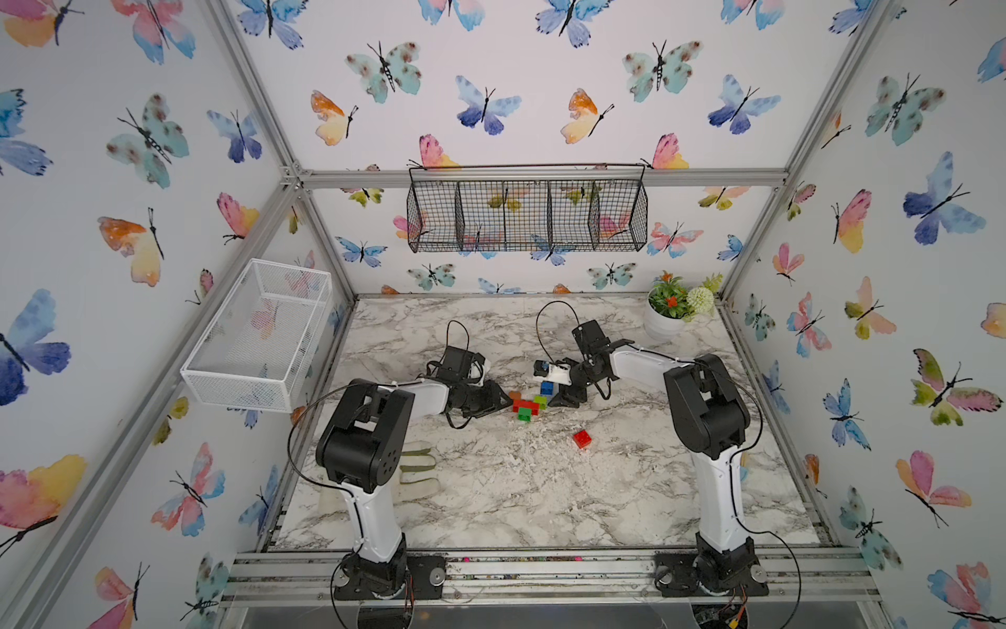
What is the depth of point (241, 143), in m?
0.81
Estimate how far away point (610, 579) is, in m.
0.76
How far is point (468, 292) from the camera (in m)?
1.28
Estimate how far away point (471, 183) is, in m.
0.95
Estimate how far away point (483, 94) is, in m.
0.84
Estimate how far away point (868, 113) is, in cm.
75.8
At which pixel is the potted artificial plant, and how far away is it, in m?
(671, 303), 1.003 m
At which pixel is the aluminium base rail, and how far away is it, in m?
(255, 579), 0.761 m
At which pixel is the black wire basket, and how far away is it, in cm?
(467, 208), 100.2 cm
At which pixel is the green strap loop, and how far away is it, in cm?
(413, 467), 89.0 cm
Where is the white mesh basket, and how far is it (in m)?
(264, 335), 0.880 m
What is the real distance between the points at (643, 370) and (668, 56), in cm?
62.7
